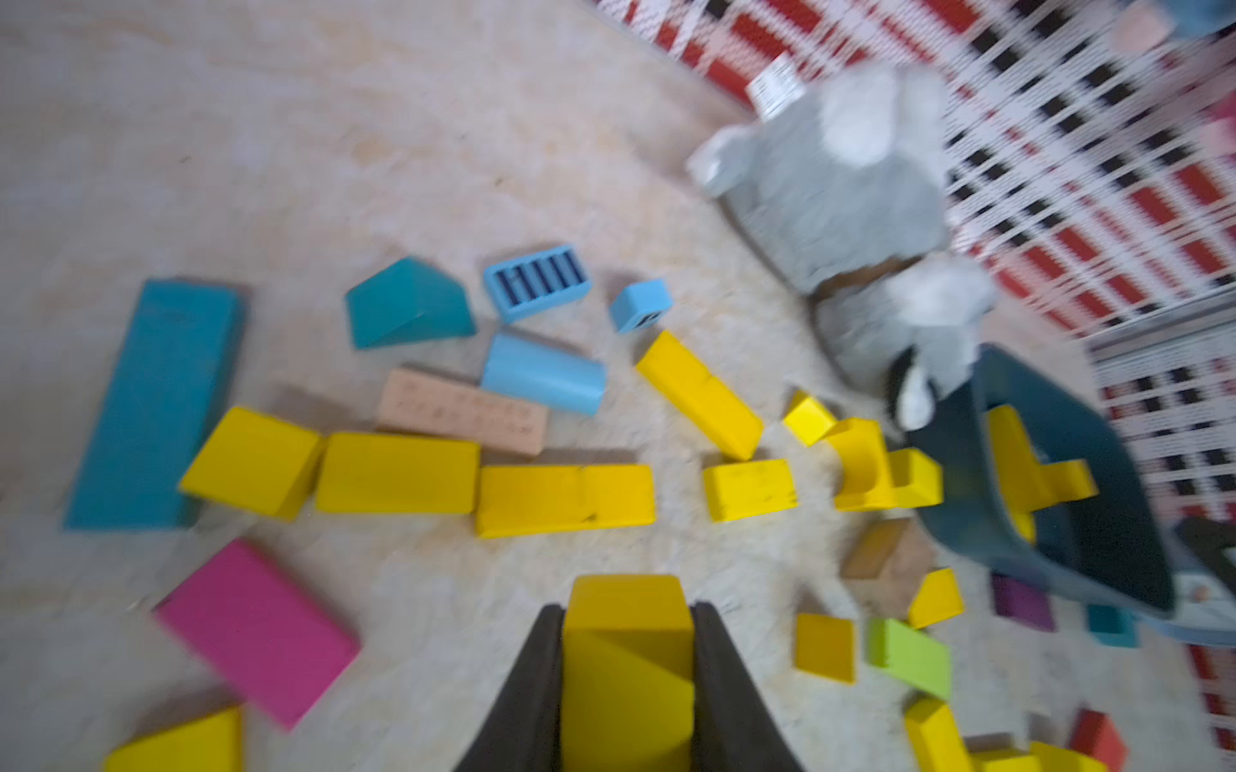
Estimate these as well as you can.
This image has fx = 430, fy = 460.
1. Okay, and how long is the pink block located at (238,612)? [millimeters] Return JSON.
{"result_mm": 59}
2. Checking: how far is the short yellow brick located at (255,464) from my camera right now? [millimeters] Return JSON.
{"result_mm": 154}
